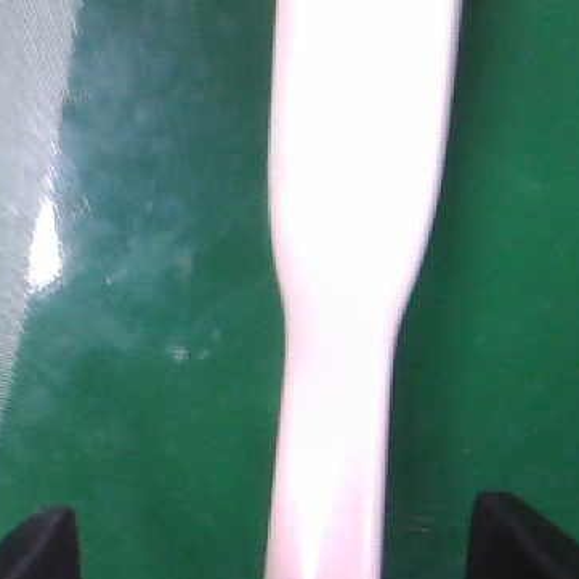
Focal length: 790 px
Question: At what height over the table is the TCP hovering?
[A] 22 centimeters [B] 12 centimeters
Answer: B

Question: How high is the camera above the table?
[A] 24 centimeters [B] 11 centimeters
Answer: A

